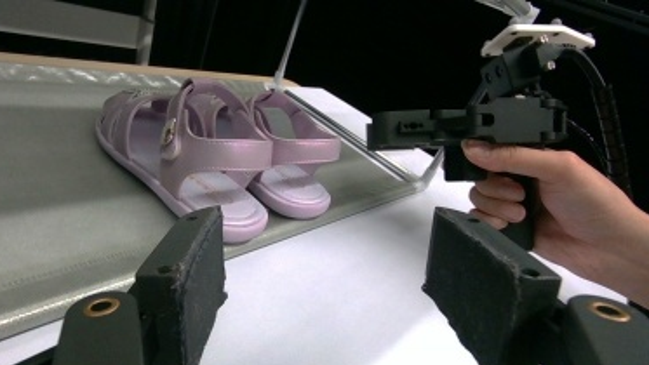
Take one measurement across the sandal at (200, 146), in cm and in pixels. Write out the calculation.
Physical size ≈ 8.3 cm
Opposite edges: (157, 195), (240, 102)
Size in the image = sqrt((240 - 157)^2 + (195 - 102)^2) = 125 px
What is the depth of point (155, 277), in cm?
7.1
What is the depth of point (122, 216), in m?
0.23
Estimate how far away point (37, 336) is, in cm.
15.5
